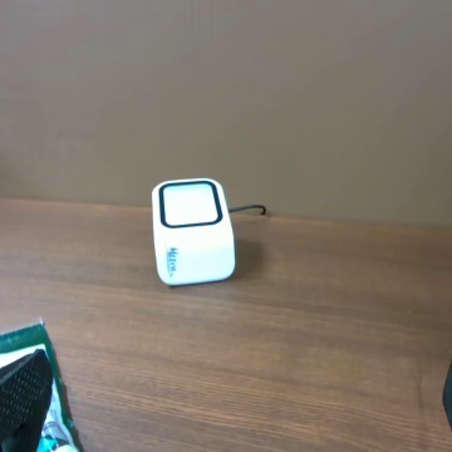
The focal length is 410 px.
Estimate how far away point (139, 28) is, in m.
0.562
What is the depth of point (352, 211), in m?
0.619
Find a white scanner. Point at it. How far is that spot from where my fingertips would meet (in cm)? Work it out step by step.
Where the fingertips would meet: at (247, 374), depth ~ 9.5 cm
White scanner: at (195, 246), depth ~ 45.5 cm
Forward = object depth - fingertip depth = 45.5 - 9.5 = 36.0 cm
Right of the fingertips ~ -5.9 cm
Down from the fingertips ~ -1.1 cm
Distance = sqrt(forward**2 + right**2 + down**2) = sqrt(36.0**2 + (-5.9)**2 + (-1.1)**2) = 36.5 cm
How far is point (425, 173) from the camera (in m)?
0.572
